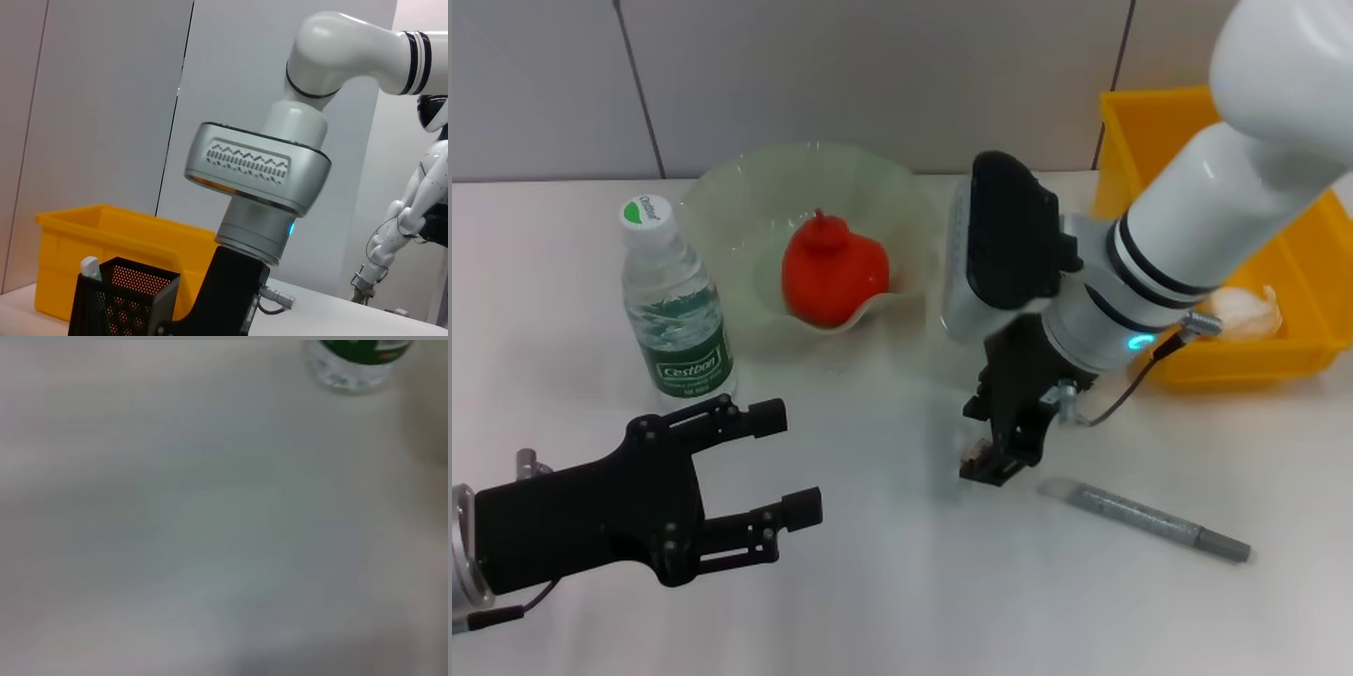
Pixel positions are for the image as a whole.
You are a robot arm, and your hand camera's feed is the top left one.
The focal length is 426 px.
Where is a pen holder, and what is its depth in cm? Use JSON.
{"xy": [125, 300], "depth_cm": 36.1}
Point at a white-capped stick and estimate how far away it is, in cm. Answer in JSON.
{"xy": [91, 267], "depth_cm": 37.3}
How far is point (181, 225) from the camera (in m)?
0.595
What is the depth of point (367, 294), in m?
1.998
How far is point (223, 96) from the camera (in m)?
0.892
